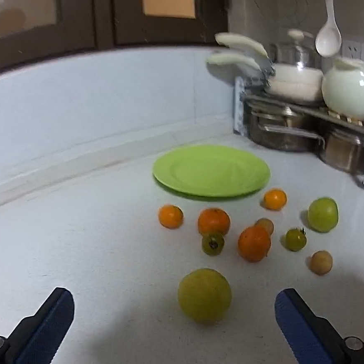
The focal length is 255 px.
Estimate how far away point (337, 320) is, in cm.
21.2
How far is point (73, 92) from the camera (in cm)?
43.3
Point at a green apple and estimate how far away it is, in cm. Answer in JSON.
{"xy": [322, 213], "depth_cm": 30.9}
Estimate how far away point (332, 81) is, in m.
0.397
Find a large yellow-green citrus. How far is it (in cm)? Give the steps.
Location: (205, 295)
Opposite edges: (190, 318), (219, 272)
Span in pixels = √((219 - 190)² + (318 - 272)²) = 54 px
True span ≈ 4.9 cm
Distance = focal length · true span / span in pixels = 255 · 4.9 / 54 = 23.1 cm
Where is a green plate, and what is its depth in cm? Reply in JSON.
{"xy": [210, 170], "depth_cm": 49.4}
